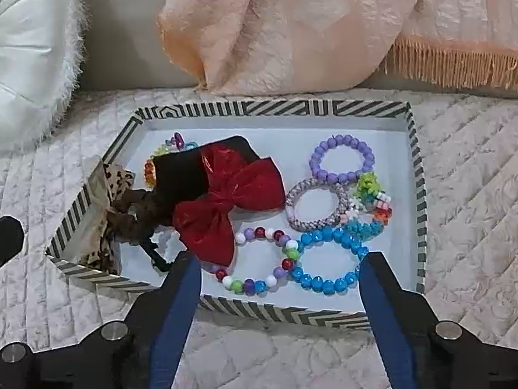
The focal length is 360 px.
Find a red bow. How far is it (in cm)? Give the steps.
Pixel: (253, 185)
Edges: (205, 260), (248, 163)
Span in pixels = √((248 - 205)² + (260 - 163)²) = 106 px
True span ≈ 9.2 cm
Distance from the camera = focal length · true span / span in pixels = 360 · 9.2 / 106 = 31.2 cm
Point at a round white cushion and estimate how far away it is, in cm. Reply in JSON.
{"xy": [20, 11], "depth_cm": 40.8}
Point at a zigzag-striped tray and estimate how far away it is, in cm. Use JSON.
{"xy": [282, 130], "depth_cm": 40.1}
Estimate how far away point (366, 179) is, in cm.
30.3
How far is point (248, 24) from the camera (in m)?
0.433
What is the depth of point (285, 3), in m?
0.401
